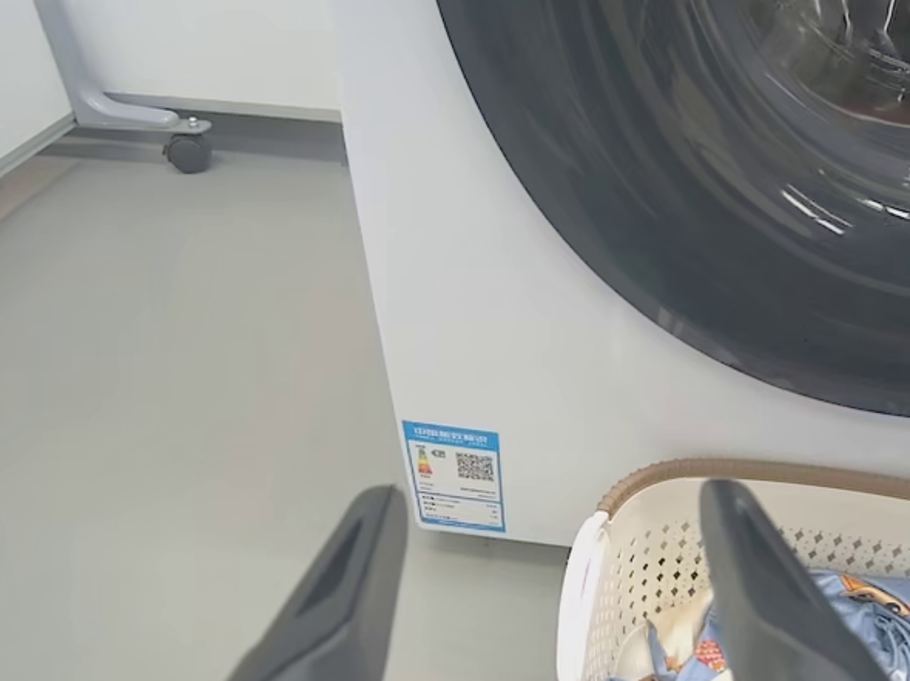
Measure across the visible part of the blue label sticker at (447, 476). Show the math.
Actual size ≈ 6.1 cm
Edges: (412, 476), (500, 476)
Size in the image = 500 - 412 = 88 px
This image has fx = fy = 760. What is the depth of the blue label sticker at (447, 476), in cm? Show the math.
Depth = focal length · actual size / size in the image = 760 · 6.1 / 88 = 52.7 cm
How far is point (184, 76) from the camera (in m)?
0.912
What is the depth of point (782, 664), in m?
0.076
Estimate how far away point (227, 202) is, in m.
0.946
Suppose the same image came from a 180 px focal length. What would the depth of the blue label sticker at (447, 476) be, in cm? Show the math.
Depth = focal length · actual size / size in the image = 180 · 6.1 / 88 = 12.5 cm
